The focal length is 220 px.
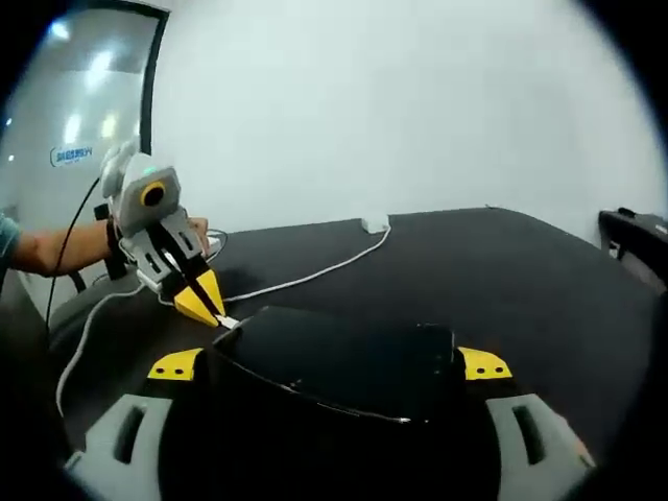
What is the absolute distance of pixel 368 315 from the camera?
0.555ft

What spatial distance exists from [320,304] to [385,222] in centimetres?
27.1

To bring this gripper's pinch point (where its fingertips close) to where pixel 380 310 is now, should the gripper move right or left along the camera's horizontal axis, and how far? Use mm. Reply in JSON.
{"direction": "right", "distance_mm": 28}

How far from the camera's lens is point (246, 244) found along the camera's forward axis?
0.501 meters

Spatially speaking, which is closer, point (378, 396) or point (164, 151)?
point (378, 396)

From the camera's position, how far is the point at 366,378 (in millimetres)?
85

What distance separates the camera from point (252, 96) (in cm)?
54.5

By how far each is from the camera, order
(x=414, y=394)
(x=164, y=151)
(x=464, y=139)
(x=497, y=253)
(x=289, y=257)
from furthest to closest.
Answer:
1. (x=164, y=151)
2. (x=464, y=139)
3. (x=289, y=257)
4. (x=497, y=253)
5. (x=414, y=394)

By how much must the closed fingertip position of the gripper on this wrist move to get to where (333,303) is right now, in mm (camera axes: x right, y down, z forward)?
(-11, -7, 70)

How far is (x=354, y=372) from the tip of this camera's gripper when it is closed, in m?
0.037

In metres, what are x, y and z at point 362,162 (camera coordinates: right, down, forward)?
(0.079, -0.235, 0.549)

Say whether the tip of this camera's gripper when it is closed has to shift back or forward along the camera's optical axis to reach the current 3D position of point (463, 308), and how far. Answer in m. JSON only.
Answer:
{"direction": "forward", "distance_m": 0.022}

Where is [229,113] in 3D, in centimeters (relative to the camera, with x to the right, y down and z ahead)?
(-35.3, -46.8, 58.2)

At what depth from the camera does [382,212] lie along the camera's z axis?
0.582m

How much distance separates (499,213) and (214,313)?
23.49 inches

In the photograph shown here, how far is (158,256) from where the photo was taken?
0.561 feet

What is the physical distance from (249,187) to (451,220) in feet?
1.941

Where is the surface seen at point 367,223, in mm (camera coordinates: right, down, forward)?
(68, -52, 424)

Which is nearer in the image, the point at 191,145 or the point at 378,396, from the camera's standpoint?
the point at 378,396

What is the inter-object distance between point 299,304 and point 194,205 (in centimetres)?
78.7

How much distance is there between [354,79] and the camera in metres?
0.466

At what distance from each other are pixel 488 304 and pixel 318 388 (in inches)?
5.87

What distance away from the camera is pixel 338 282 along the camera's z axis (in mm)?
240

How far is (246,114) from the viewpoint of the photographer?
0.572 metres

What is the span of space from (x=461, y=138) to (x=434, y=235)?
33.3cm

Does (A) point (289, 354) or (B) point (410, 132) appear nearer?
(A) point (289, 354)

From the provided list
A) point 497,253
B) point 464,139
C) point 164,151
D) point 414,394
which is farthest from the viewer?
point 164,151
